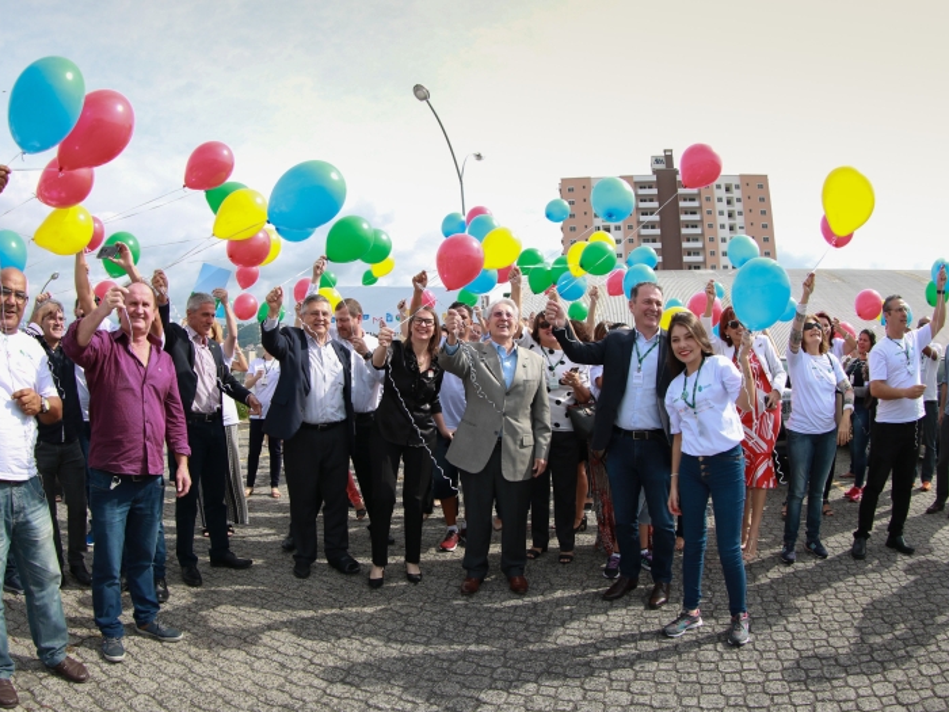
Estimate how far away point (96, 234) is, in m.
5.60
